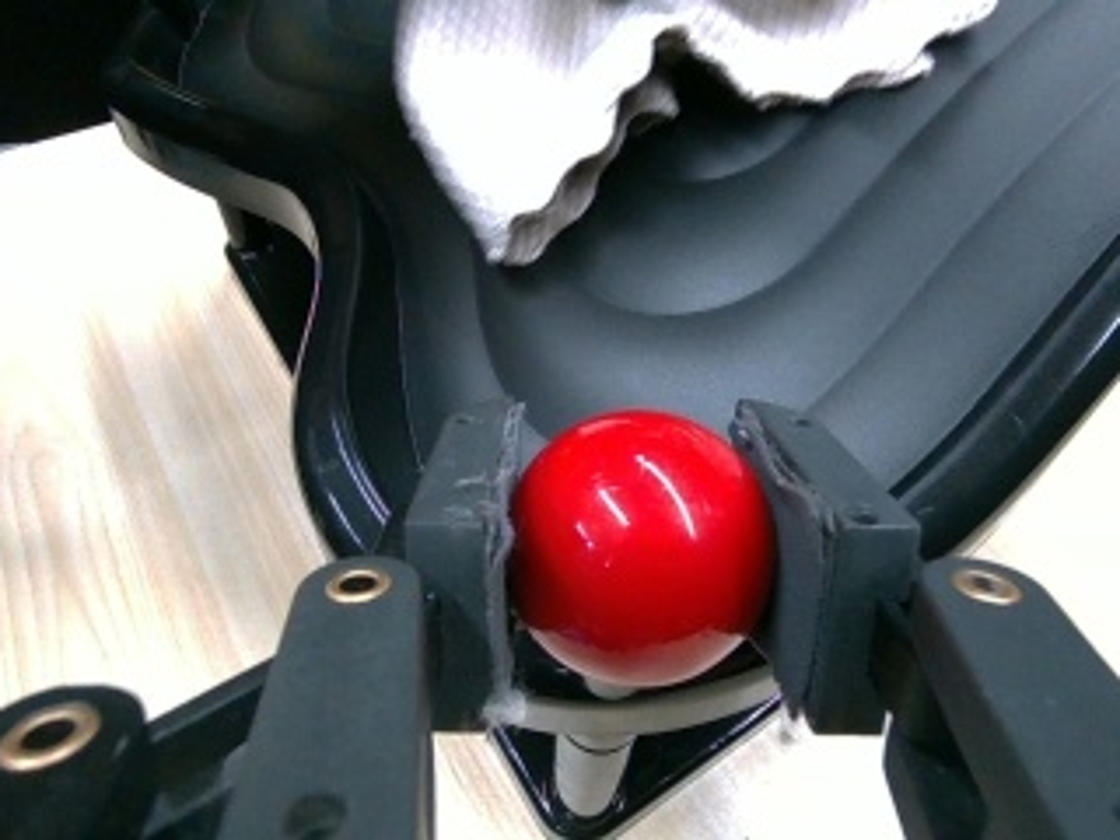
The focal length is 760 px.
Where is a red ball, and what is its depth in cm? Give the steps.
Pixel: (645, 540)
Edge pixels: (642, 411), (642, 684)
Size in pixels = 684 - 411 = 273 px
True size ≈ 3.1 cm
Distance from the camera = focal length × true size / size in pixels = 760 × 3.1 / 273 = 8.6 cm
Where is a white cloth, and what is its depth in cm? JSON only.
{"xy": [526, 75], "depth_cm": 16.6}
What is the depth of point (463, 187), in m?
0.16
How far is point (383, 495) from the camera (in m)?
0.12
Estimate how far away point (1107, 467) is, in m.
0.27
